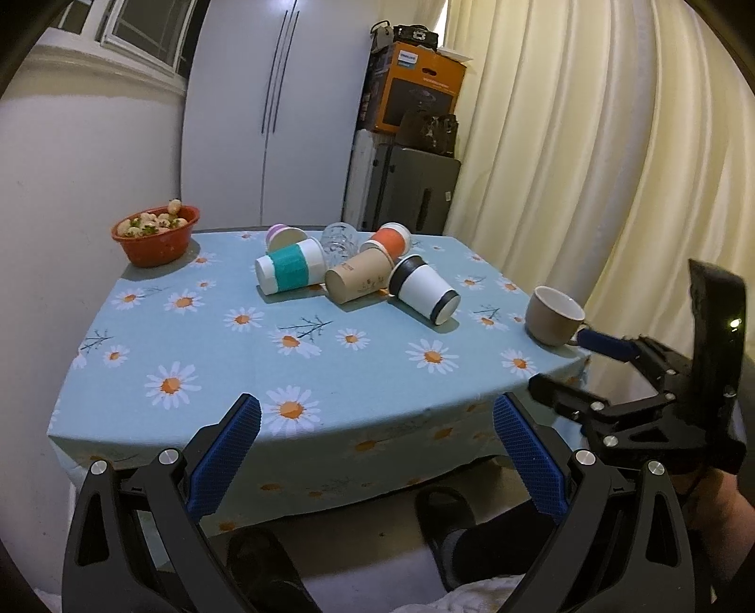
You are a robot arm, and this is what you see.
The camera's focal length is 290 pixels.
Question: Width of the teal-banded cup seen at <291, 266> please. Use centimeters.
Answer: 6.2 centimeters wide.

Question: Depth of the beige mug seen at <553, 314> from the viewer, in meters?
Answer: Its depth is about 0.385 meters.

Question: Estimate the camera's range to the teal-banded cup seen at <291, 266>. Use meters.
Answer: Looks like 0.383 meters.

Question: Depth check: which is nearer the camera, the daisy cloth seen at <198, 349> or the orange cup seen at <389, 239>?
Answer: It looks like the daisy cloth is nearer.

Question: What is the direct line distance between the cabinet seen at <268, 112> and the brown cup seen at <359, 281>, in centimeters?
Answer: That's roughly 144.7 centimeters.

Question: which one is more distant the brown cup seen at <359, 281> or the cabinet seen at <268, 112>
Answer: The cabinet, it's more distant.

